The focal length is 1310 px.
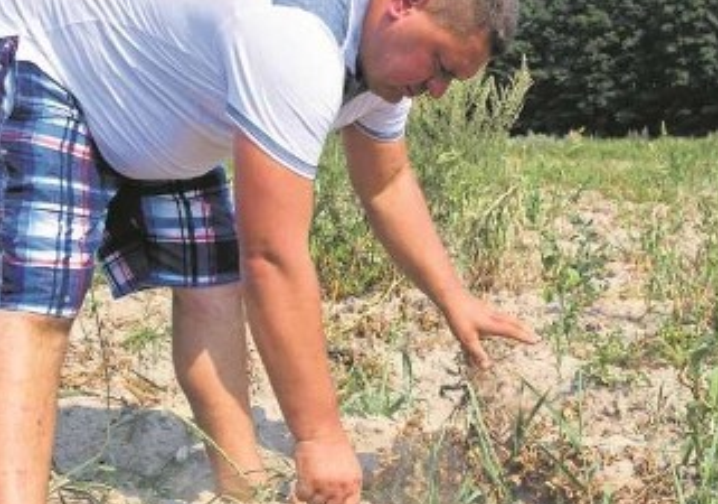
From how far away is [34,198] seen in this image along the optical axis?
2.66 meters

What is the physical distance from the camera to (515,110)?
5499 mm

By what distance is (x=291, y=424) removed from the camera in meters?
2.36

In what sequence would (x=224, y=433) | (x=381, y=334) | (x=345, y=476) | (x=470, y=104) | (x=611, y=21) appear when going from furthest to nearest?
(x=611, y=21)
(x=470, y=104)
(x=381, y=334)
(x=224, y=433)
(x=345, y=476)

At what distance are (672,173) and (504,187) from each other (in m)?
1.05

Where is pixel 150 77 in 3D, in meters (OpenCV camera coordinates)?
(-0.40, -0.34, 2.60)

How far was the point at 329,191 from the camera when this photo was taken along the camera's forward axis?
520 cm

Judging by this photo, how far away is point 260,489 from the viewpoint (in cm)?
241

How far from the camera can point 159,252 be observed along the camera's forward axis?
3004mm

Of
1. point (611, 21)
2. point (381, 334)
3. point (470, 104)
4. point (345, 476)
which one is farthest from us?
point (611, 21)

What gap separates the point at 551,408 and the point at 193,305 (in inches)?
33.3

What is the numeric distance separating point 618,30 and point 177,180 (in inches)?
1754

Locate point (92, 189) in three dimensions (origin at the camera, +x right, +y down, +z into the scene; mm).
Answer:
(-537, -128, 2739)

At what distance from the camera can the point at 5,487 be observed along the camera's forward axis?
99.8 inches

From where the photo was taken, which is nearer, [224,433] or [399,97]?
[399,97]

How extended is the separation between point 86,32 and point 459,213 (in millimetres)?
2632

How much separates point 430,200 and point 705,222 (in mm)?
1303

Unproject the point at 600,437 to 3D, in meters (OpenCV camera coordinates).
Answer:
(0.59, 0.45, 3.16)

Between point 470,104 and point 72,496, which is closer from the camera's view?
point 72,496

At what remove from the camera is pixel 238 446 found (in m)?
3.01

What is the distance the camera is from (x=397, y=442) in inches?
124

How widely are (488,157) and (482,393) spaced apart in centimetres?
269

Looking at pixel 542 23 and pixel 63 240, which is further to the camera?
pixel 542 23
